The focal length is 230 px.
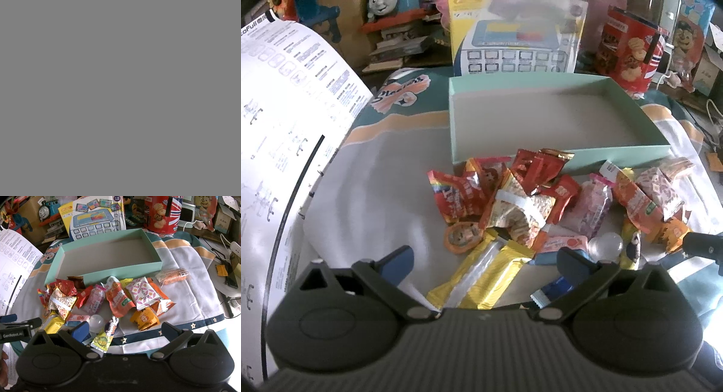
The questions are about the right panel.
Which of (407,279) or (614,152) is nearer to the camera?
(407,279)

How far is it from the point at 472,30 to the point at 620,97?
370 mm

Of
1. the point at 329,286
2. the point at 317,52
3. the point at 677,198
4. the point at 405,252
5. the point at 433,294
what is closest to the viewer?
the point at 329,286

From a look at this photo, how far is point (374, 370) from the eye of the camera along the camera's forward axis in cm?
3.5

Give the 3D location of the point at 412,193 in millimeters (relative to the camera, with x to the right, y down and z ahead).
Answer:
(-105, -1, 319)

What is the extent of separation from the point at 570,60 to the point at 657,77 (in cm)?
40.2

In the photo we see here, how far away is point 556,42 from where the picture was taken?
0.429 meters

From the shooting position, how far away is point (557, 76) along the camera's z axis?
0.428 meters

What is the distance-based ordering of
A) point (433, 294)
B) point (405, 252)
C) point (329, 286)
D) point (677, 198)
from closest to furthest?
1. point (329, 286)
2. point (405, 252)
3. point (433, 294)
4. point (677, 198)

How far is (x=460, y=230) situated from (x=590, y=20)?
0.832 metres

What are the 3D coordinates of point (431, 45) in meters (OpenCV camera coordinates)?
(-0.178, -0.495, 0.617)

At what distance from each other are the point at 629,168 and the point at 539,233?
0.202 metres

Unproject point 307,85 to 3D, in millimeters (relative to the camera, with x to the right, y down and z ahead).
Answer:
(-376, -232, 322)

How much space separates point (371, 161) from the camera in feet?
1.179

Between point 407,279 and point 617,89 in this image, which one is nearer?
point 407,279

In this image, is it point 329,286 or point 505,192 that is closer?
point 329,286

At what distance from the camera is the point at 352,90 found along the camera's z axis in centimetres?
45.1

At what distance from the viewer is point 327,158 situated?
0.376 metres

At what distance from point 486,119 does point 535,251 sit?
0.862ft

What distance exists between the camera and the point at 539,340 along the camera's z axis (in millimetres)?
49

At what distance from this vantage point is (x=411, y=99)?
46.6 cm

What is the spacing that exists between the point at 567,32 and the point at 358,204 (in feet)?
1.844

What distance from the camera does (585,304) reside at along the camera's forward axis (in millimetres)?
64
